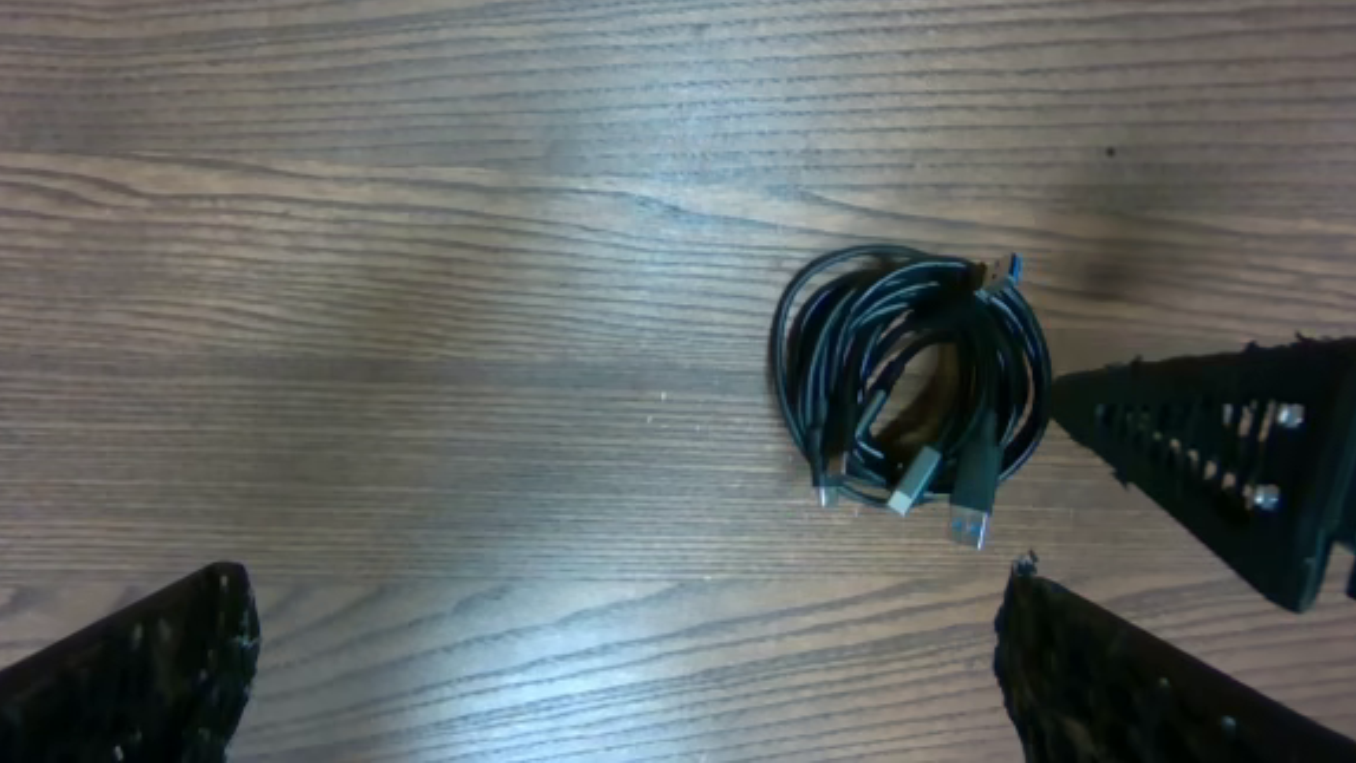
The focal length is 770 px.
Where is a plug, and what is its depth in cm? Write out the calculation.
Position in the image: (979, 464)
Edges: (963, 544), (989, 412)
Size in the image = sqrt((989 - 963)**2 + (544 - 412)**2) = 135 px
Physical size ~ 4.9 cm
Depth = focal length * physical size / size in the image = 770 * 4.9 / 135 = 27.9 cm
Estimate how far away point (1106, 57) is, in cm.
31.2
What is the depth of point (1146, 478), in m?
0.218
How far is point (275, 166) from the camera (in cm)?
28.0
